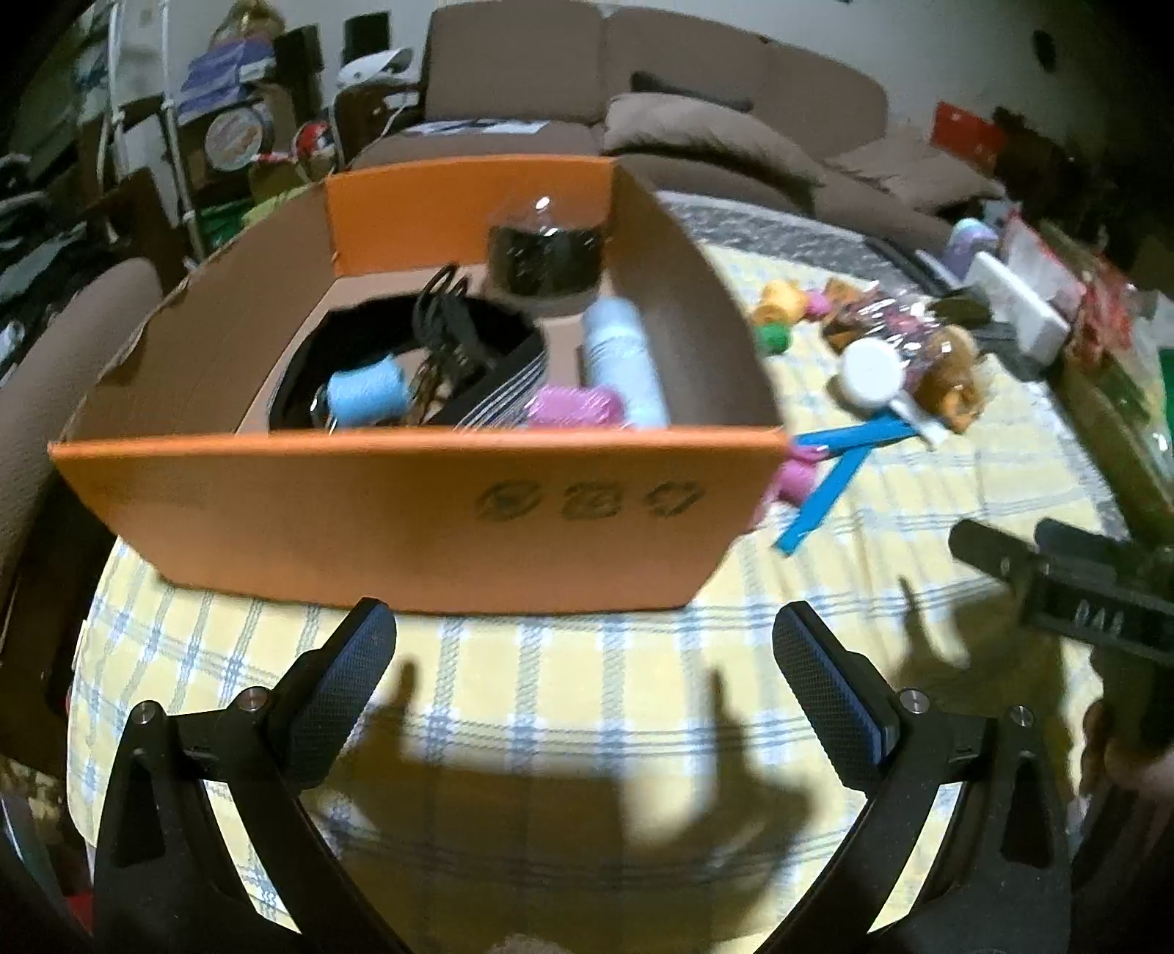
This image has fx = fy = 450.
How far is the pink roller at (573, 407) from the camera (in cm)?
15.2
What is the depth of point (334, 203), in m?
0.270
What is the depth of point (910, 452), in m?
0.232
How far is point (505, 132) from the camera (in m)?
0.838
